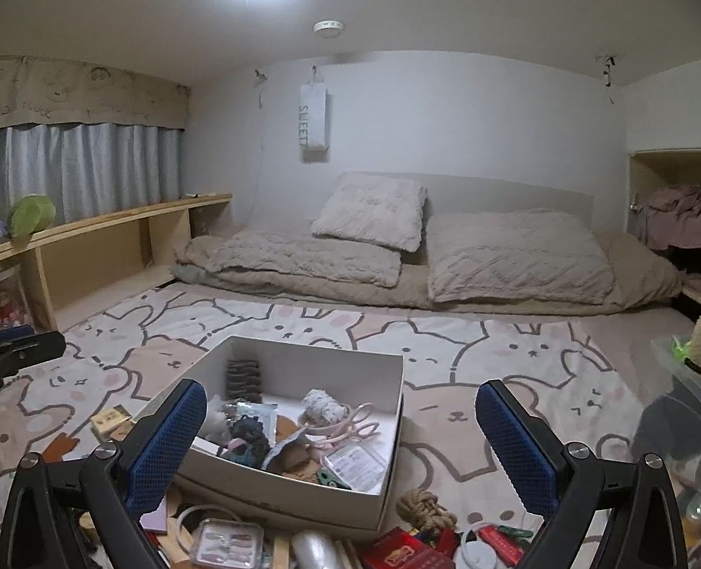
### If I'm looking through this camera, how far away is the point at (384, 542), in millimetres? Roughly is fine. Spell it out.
two hundred forty-eight millimetres

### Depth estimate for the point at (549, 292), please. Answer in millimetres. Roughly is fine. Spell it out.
eight hundred sixty-nine millimetres

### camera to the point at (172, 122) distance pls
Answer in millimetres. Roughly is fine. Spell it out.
one thousand two hundred ninety-five millimetres

